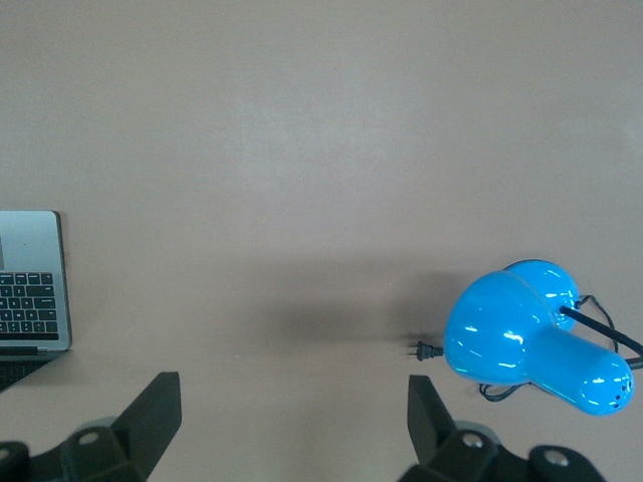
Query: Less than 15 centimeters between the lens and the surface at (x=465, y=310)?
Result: no
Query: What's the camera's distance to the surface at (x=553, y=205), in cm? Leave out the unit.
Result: 56.4
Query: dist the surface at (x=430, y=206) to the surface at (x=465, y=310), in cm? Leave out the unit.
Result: 23.2
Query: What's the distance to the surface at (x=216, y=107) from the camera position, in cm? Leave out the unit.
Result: 54.4
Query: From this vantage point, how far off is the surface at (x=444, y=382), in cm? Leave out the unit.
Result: 60.1
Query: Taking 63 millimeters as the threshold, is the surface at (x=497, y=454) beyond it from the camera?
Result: yes
